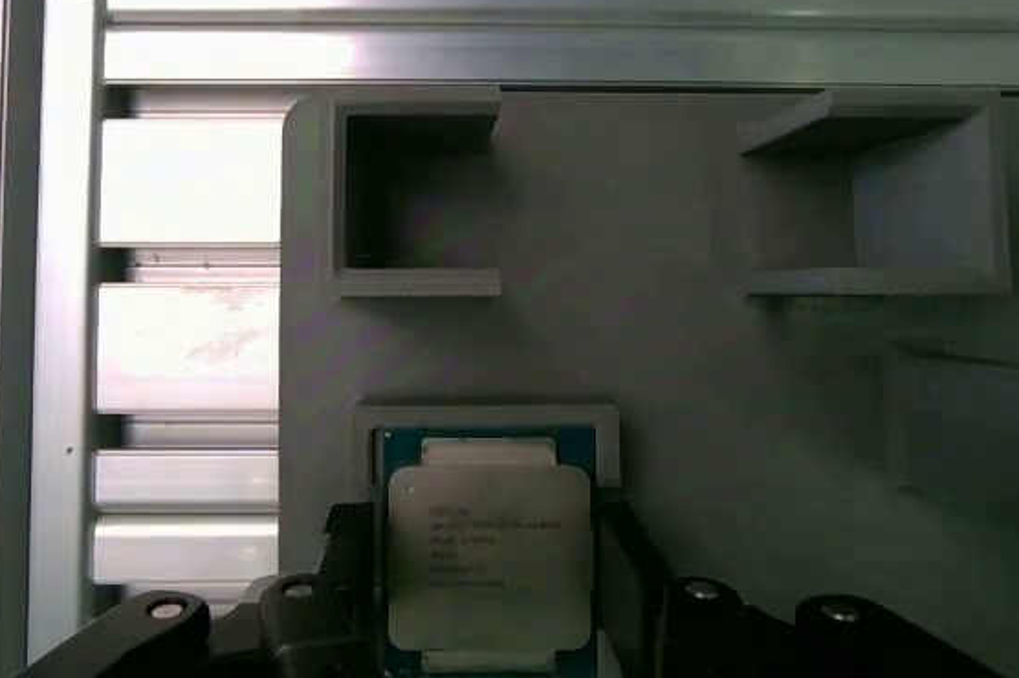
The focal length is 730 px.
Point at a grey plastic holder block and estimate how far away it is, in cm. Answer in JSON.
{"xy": [876, 184], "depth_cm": 16.1}
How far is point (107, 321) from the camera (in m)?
0.175
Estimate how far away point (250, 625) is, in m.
0.107
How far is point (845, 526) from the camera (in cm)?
16.8
